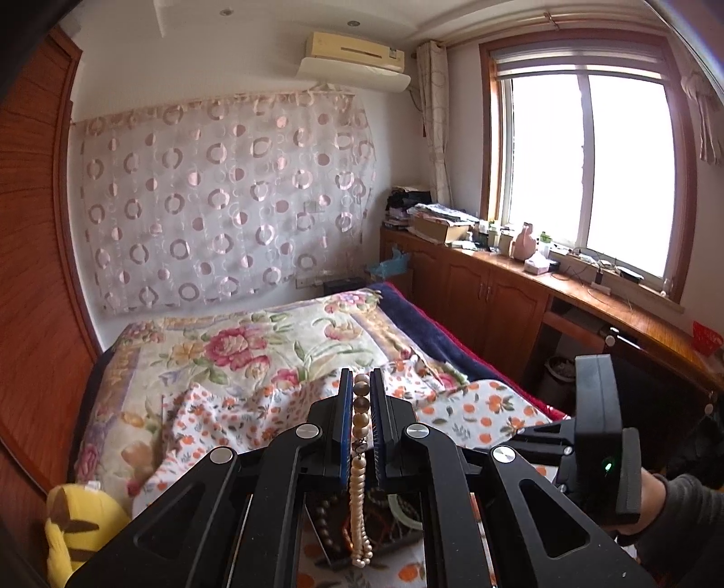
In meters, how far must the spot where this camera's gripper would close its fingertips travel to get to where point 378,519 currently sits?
0.254

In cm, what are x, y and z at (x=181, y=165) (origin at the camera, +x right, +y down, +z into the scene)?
(-120.0, -95.2, 138.9)

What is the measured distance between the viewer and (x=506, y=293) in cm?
138.1

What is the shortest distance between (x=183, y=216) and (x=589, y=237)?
8.597 ft

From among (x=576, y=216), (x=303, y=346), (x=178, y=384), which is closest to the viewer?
(x=178, y=384)

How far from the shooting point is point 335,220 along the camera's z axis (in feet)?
6.833

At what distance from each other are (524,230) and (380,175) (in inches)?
49.30

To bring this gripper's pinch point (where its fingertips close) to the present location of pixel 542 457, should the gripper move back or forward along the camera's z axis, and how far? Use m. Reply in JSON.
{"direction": "forward", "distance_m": 0.030}

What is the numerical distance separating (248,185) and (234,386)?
143.4 centimetres

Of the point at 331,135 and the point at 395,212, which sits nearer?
the point at 331,135

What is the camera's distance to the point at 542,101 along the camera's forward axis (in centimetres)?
118.4

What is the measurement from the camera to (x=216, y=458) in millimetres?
64

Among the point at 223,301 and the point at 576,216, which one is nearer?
the point at 576,216

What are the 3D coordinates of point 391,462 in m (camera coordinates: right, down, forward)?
(0.009, 0.045, 0.072)

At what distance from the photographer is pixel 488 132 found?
5.105 feet

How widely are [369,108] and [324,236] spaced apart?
1149 mm

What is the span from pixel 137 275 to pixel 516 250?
254.9cm

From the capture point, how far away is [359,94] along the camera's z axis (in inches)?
68.52

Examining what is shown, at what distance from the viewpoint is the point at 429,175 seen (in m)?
2.080

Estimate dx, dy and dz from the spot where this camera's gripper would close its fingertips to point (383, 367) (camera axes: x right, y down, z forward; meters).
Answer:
(0.071, 0.165, 0.783)

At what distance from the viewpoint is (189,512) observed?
0.152ft

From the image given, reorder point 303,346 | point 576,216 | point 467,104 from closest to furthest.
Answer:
1. point 303,346
2. point 576,216
3. point 467,104

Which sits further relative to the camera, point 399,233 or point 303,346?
point 399,233

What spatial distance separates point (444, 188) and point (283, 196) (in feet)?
4.064

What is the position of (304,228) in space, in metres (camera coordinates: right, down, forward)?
(-0.433, -0.599, 2.013)

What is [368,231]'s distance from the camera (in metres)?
2.263

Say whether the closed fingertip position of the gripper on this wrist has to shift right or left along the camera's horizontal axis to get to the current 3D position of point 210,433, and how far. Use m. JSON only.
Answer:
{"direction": "left", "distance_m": 0.414}
